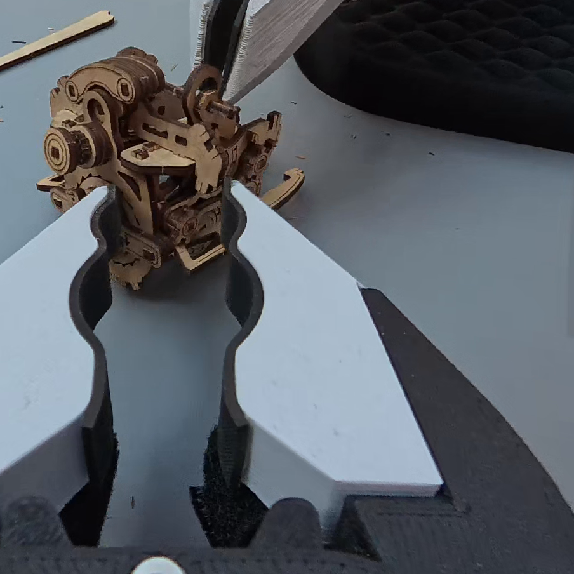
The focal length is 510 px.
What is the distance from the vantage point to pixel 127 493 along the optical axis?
0.488 feet

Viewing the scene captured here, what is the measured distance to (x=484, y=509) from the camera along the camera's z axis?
70 mm

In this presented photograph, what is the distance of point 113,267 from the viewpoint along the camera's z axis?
6.26 inches

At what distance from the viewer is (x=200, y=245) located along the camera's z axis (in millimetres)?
156

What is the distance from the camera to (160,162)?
0.432ft

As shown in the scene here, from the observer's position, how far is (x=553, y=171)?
235mm

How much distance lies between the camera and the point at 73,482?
7.1 centimetres

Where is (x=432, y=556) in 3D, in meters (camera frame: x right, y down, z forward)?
(0.014, 0.029, 0.065)

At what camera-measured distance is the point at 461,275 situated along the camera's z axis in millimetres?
204

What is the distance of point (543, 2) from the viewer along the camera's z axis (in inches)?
10.11

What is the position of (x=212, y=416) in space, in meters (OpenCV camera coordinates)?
(-0.026, 0.039, 0.163)
